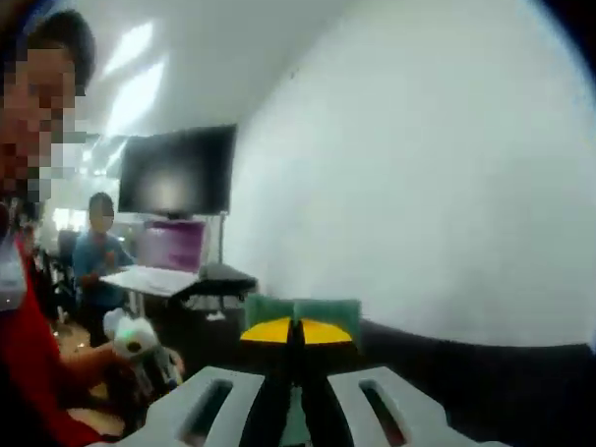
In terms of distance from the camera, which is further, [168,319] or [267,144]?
[267,144]

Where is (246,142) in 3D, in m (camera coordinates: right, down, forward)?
(-0.559, -0.877, 2.093)

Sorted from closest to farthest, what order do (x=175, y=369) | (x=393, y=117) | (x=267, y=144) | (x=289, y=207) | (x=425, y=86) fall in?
(x=175, y=369), (x=425, y=86), (x=393, y=117), (x=289, y=207), (x=267, y=144)

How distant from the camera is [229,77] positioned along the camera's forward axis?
1.472 metres

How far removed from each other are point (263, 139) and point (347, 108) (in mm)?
1008

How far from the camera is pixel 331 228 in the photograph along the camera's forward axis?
0.893 meters

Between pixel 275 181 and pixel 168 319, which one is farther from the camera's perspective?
pixel 275 181

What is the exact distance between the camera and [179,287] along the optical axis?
60.0 centimetres

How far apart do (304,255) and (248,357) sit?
996 millimetres

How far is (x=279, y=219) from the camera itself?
4.307 feet

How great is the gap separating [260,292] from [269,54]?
1919 mm

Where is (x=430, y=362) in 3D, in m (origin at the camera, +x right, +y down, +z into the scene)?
(0.301, 0.314, 0.320)

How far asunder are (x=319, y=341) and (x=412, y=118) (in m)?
0.724

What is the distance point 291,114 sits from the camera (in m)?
1.275

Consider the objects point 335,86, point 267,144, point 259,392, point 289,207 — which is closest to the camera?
point 259,392

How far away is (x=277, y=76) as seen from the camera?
60.01 inches

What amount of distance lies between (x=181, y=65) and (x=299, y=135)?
129.2cm

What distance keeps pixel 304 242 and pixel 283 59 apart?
1480mm

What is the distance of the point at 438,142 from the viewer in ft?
1.584

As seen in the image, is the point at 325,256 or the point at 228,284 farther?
the point at 228,284

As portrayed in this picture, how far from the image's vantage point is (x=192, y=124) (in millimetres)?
2127

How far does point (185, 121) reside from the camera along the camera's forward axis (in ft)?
6.674

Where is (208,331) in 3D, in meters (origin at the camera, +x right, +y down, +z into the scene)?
(-0.263, 0.319, 0.511)
